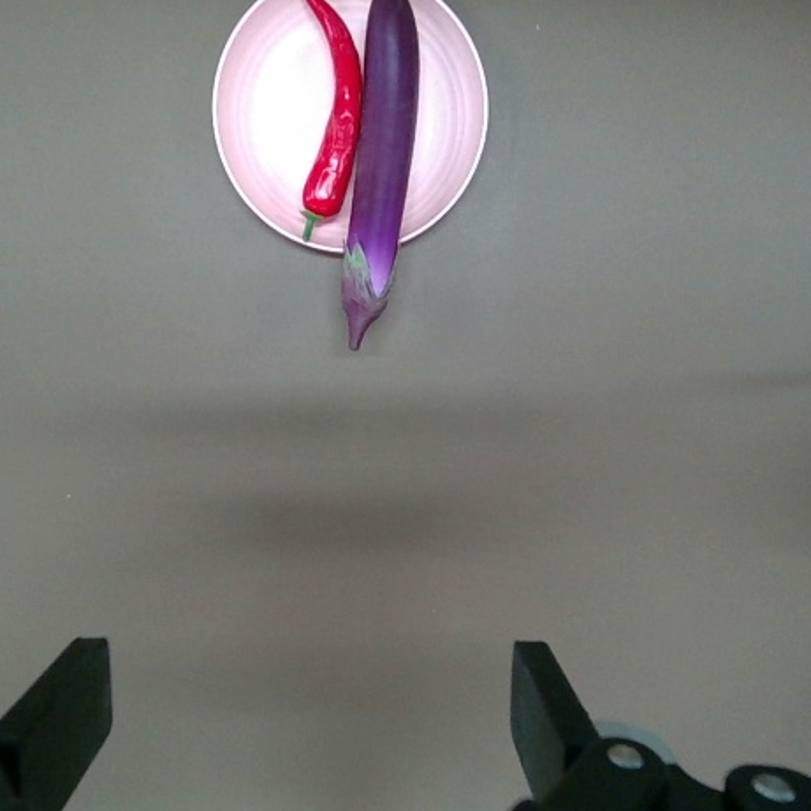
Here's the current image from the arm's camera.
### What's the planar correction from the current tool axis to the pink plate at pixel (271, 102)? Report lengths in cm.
The sideways and vertical offset from the gripper's axis to the pink plate at pixel (271, 102) is 5.4 cm left and 24.8 cm up.

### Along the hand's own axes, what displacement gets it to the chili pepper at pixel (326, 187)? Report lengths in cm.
Shift 1.3 cm left, 18.3 cm up and 34.1 cm forward.

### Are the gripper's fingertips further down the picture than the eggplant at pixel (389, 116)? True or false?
True.

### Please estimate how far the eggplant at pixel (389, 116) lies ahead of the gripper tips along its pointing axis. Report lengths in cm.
Estimated 31.7 cm.

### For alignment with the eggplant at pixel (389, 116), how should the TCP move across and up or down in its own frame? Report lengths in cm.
To line the gripper up with the eggplant at pixel (389, 116) in its own frame, it should move 3.2 cm right and 22.5 cm up.

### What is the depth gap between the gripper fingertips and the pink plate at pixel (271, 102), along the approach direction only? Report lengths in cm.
Roughly 36.0 cm.

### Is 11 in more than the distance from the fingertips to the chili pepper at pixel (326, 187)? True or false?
False.

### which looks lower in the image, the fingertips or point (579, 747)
Point (579, 747) is lower in the image.

